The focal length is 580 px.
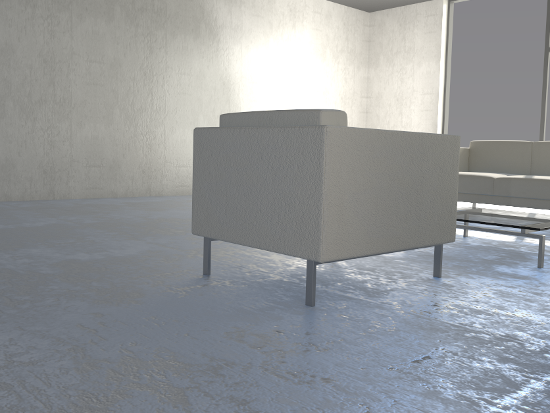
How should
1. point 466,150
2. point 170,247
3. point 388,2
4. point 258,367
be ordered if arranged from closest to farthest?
point 258,367, point 170,247, point 466,150, point 388,2

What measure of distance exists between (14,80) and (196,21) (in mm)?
2043

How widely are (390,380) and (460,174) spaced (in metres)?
3.54

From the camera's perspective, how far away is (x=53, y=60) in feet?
17.5

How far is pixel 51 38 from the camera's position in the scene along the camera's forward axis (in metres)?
5.30

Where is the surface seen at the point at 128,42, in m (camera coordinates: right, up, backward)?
(-1.45, 1.63, -5.79)

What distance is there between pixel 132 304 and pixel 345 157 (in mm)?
836

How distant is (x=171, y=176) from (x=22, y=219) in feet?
7.80

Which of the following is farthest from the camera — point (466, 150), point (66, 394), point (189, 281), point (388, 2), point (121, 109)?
point (388, 2)

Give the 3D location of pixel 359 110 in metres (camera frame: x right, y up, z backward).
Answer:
(1.20, 1.36, -8.19)

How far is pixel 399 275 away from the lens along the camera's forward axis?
2470 millimetres

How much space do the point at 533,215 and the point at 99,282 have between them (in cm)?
236

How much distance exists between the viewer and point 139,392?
4.03 feet

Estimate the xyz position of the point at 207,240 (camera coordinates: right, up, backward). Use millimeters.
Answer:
(-270, -137, -2356)

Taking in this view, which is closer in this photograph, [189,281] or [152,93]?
[189,281]

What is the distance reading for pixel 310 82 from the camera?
7.50 metres

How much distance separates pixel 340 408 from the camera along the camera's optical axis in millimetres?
1169

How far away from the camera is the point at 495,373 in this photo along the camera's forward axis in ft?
4.52

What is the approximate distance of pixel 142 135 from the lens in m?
5.99

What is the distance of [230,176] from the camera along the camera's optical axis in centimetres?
220

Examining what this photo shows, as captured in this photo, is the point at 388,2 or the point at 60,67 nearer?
the point at 60,67

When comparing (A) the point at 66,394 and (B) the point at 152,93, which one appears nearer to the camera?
(A) the point at 66,394

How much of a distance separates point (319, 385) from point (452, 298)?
0.96 metres
